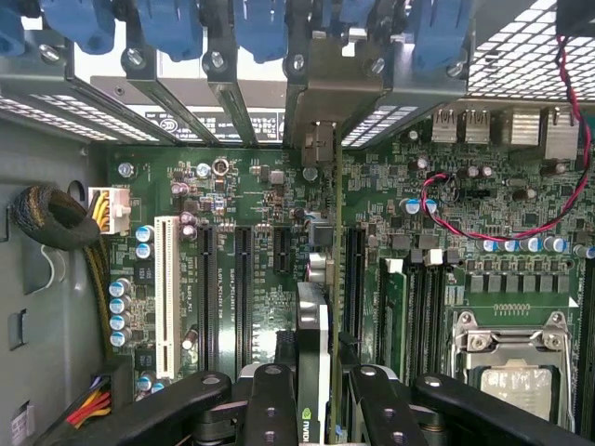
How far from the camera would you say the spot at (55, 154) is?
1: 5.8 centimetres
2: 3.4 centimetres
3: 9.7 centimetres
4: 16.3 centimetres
4
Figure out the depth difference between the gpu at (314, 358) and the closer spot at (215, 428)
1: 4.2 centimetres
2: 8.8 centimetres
1
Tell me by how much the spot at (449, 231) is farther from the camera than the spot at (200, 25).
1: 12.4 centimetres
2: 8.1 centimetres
1
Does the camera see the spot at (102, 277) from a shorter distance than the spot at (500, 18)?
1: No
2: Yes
1
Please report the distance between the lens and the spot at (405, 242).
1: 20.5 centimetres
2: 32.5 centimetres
1
